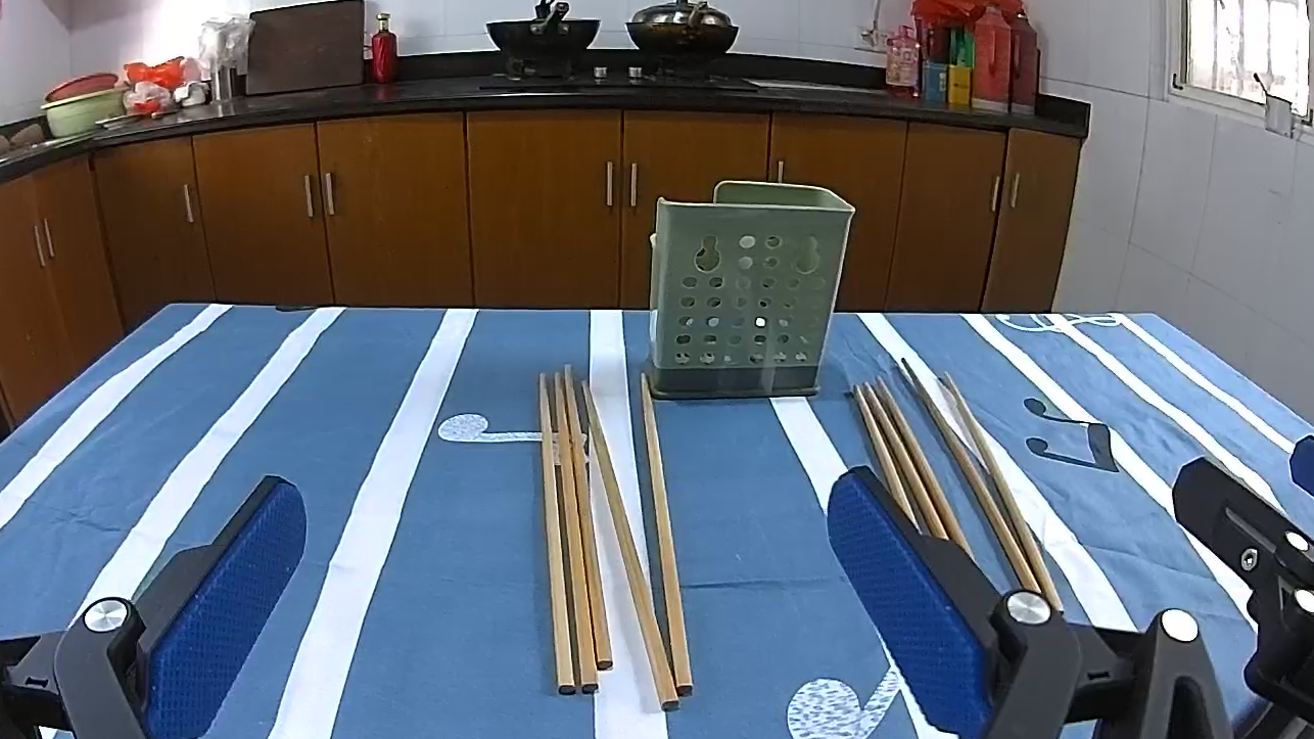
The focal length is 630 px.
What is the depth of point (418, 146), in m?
1.476
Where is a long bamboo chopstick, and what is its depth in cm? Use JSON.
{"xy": [549, 465], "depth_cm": 36.3}
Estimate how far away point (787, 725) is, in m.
0.199
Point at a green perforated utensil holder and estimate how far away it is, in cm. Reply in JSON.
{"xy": [748, 267], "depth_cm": 40.2}
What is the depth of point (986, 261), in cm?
164.3
